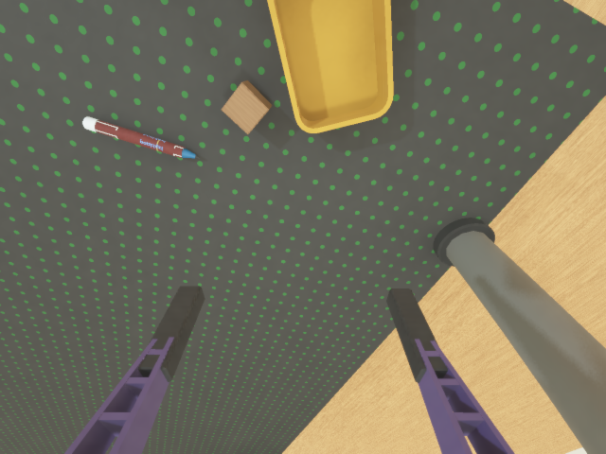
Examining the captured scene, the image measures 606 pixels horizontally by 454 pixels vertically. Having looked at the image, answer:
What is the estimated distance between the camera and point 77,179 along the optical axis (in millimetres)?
357

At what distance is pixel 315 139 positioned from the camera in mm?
329

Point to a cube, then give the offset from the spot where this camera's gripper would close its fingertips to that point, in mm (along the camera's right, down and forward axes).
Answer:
[246,107], offset (-59, -163, 160)

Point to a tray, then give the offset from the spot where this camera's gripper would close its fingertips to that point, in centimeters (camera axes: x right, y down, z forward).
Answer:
[335,60], offset (4.0, -21.9, 16.6)

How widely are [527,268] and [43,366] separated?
2045 mm

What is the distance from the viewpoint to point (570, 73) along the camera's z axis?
0.29 meters

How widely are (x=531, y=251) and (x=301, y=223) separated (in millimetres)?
1505

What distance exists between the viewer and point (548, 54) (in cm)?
28.0

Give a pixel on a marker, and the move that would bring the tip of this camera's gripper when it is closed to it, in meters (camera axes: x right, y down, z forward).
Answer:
[136,138], offset (-0.207, -0.142, 0.199)

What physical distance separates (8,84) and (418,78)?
0.48m

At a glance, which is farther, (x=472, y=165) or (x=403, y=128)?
(x=472, y=165)

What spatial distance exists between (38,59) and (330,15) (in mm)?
329

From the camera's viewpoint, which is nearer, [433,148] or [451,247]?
[433,148]

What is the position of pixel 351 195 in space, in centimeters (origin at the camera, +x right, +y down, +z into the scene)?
(7.4, -4.8, 37.5)

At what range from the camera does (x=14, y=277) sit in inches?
18.22

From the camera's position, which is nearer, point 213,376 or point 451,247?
point 451,247

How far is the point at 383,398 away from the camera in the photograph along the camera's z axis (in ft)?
7.30

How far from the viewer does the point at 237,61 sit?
0.28 meters

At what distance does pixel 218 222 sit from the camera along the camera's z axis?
1.311 ft

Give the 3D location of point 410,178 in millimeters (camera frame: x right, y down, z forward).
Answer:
(156, -71, 360)
